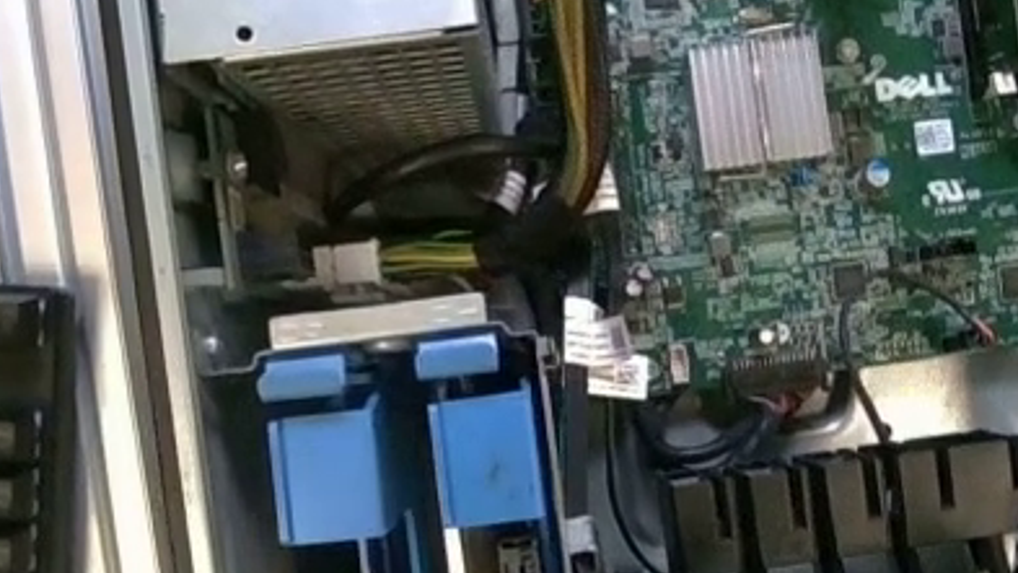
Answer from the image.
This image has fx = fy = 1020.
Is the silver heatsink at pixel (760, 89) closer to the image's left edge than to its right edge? no
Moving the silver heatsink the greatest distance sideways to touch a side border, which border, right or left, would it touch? left
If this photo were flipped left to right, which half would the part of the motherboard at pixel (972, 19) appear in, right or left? left
